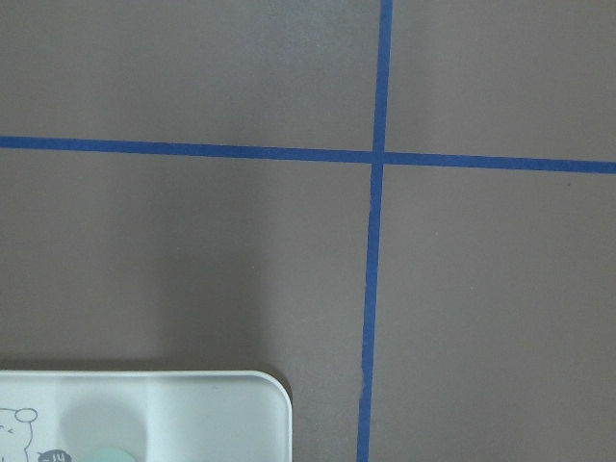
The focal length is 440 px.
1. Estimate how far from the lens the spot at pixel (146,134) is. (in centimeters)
38.1
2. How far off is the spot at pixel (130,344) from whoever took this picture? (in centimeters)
38.4
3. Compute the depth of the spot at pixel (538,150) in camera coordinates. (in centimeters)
38.2
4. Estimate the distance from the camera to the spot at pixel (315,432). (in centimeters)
38.3
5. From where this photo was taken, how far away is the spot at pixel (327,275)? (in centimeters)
38.4
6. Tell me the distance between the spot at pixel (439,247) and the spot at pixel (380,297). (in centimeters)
6.7
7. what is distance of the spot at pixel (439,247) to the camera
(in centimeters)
38.3
